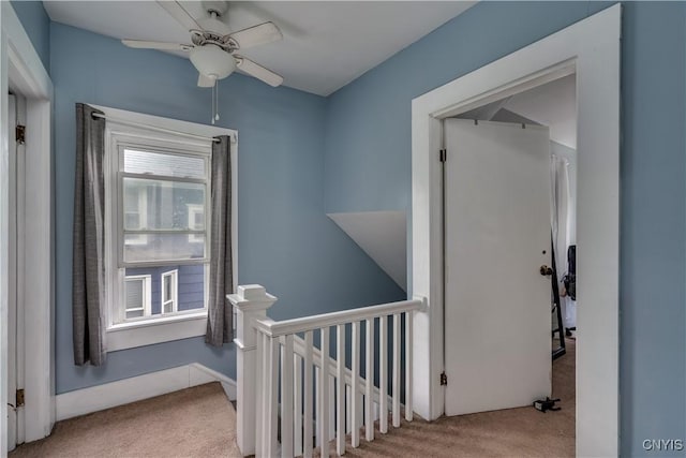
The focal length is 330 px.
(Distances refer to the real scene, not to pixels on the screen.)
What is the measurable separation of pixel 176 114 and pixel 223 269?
116 centimetres

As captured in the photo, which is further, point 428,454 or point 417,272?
point 417,272

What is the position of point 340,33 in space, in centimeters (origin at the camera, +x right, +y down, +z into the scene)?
(-2, -121, 204)

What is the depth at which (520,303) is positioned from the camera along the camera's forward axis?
6.88ft

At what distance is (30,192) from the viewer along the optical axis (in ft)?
5.86

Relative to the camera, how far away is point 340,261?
3.19 meters

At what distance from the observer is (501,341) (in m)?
2.07

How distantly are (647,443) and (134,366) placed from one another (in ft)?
8.89

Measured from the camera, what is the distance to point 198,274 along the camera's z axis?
99.5 inches

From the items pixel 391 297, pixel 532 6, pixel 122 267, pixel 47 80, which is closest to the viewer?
pixel 532 6

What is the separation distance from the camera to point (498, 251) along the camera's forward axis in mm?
2064

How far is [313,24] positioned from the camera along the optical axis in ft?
6.36

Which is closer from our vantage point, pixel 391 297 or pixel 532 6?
pixel 532 6

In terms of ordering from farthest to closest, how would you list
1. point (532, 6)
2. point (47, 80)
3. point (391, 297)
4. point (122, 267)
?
point (391, 297) > point (122, 267) > point (47, 80) > point (532, 6)

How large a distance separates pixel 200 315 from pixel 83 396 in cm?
80

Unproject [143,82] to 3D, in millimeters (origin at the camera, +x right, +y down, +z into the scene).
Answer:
(-1343, -986, 2211)

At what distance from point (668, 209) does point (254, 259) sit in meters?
2.43

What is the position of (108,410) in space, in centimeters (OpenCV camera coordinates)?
(-150, 116, 211)

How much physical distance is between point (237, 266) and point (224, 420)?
1051 millimetres

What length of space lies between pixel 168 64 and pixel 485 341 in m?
2.81

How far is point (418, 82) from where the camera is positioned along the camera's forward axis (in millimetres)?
2094

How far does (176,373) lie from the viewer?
2.34 metres

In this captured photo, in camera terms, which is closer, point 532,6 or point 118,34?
point 532,6
